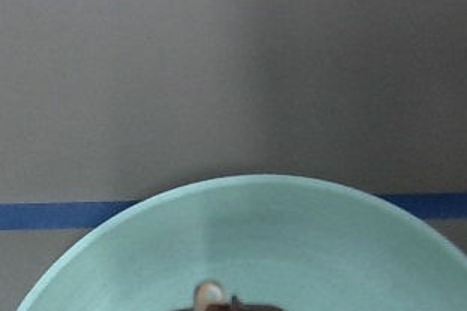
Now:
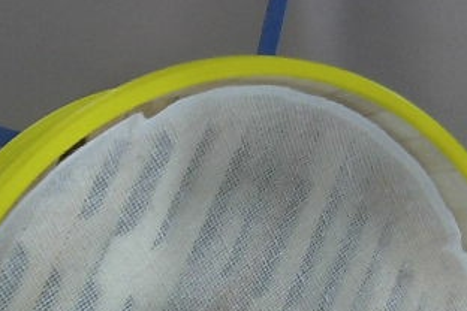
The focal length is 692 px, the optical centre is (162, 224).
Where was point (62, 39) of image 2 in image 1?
out of view
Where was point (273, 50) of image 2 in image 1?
out of view
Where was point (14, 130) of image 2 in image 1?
out of view
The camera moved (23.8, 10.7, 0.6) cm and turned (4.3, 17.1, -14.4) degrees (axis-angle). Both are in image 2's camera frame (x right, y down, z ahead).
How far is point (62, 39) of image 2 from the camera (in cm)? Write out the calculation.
In image 1: out of view, so can't triangulate
Estimated depth ≈ 33.1 cm
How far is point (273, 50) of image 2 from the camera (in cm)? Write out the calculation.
In image 1: out of view, so can't triangulate
Estimated depth ≈ 36.8 cm
